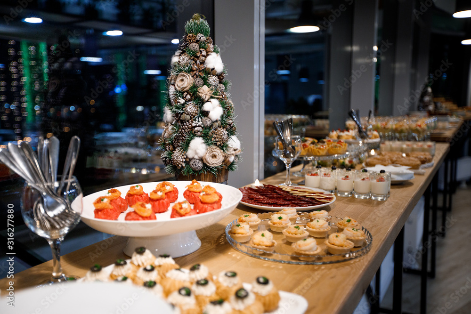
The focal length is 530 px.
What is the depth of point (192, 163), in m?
1.337
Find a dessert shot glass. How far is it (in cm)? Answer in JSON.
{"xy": [380, 185], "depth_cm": 152.2}
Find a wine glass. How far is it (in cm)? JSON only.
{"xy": [55, 223], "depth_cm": 92.7}
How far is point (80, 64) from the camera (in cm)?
132.9
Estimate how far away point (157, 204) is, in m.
1.110
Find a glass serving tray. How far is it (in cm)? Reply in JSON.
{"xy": [286, 247], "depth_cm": 110.7}
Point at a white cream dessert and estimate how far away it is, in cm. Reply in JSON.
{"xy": [182, 298], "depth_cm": 81.6}
